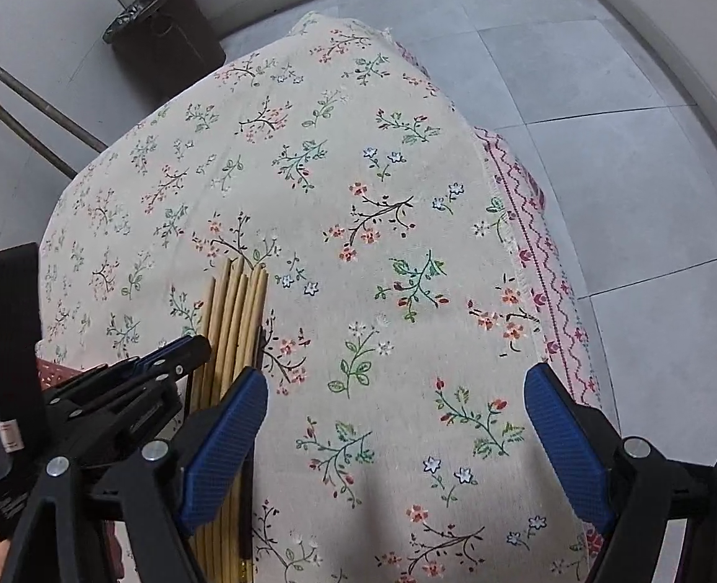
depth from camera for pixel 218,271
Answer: I'd say 27.6 cm.
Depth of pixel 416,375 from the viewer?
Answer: Roughly 20.6 cm from the viewpoint.
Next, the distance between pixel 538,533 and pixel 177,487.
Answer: Estimated: 17.4 cm.
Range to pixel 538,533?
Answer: The camera is 15.1 cm from pixel 538,533.
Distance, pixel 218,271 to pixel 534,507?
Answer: Just about 25.9 cm.
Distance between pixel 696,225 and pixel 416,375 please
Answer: Estimated: 51.9 cm.
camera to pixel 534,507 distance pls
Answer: Maybe 15.6 cm.
